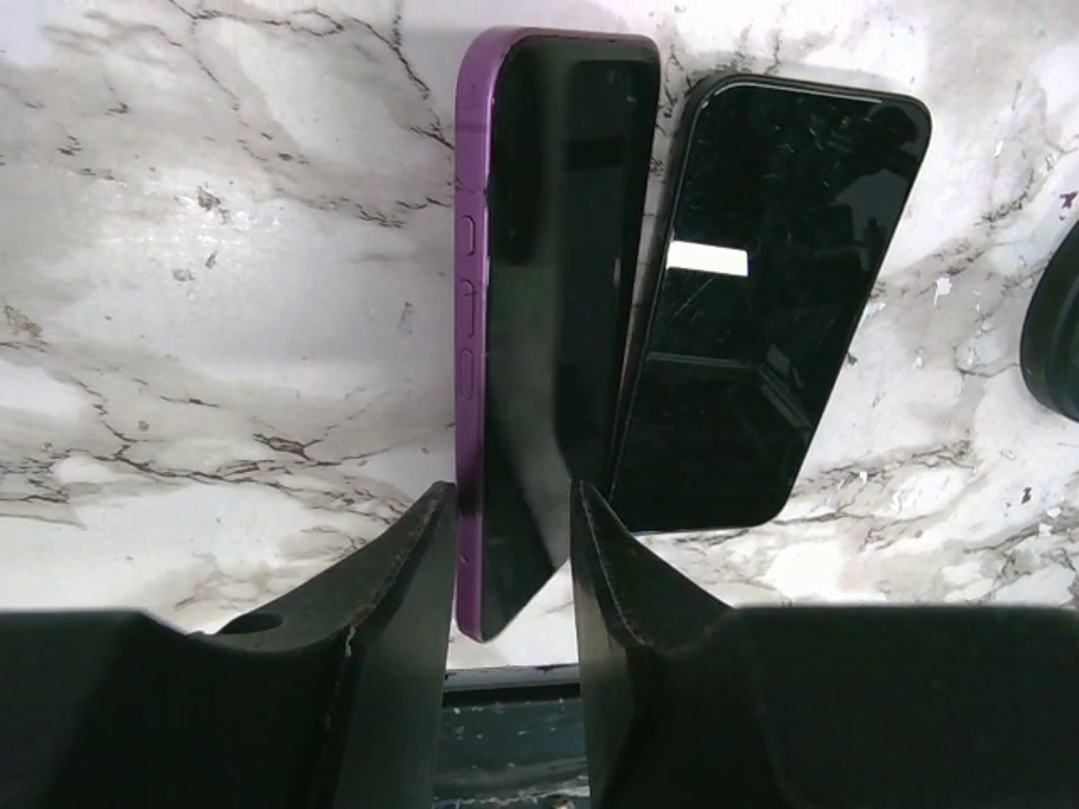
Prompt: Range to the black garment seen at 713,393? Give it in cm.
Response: No black garment in view, so I can't say.

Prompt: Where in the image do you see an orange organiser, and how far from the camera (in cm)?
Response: I don't see any orange organiser in this image.

Prompt: Find a black phone and give the pixel.
Response: 767,305

Prompt: Find the glossy purple phone. Give the pixel, then the depth in cm.
Response: 540,251, 15.0cm

